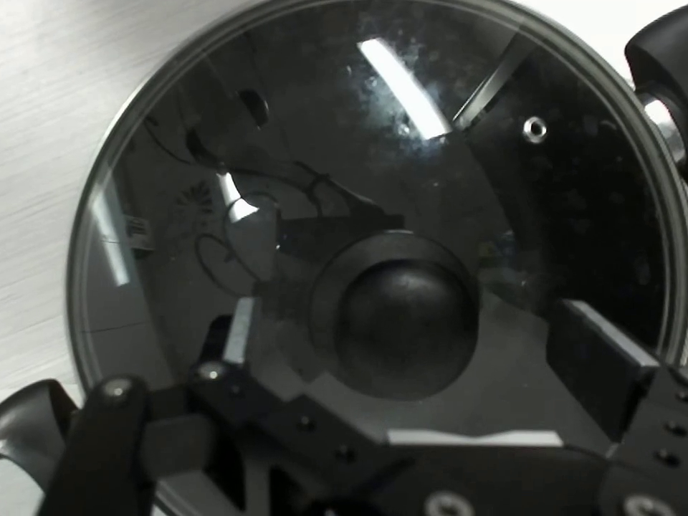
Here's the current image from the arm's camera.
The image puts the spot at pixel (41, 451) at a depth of 0.210 m.
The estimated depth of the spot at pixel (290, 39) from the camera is 0.194 m.
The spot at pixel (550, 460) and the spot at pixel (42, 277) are 0.298 m apart.
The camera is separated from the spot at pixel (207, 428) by 0.108 m.
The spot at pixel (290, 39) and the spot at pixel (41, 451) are 0.194 m apart.
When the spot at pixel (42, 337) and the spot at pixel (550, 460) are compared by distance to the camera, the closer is the spot at pixel (550, 460).
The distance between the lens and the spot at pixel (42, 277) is 0.301 m.
